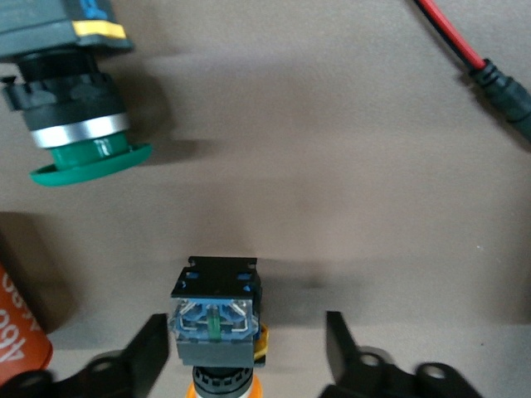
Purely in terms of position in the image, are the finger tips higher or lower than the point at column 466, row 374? In the image, the finger tips appear higher than the point at column 466, row 374.
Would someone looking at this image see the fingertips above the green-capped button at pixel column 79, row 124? No.
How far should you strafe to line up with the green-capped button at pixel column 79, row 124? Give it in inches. Maybe 1.8 inches to the left.
